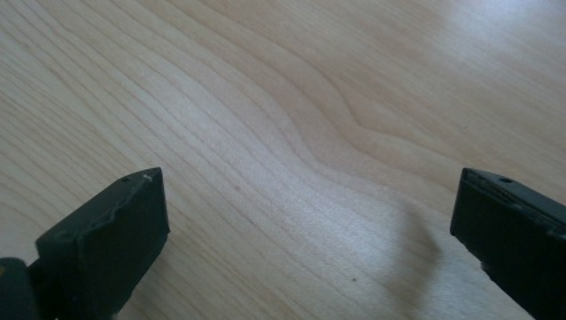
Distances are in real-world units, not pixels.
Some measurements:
As the crow flies, point (549, 44) to point (86, 182) is 224 millimetres.
When point (549, 44) and point (487, 267) are compared by camera distance, the farther is point (549, 44).
The real-world distance between point (442, 175) and point (80, 202) is approximately 139 millimetres.
The camera sees point (80, 202) at a depth of 106 millimetres.
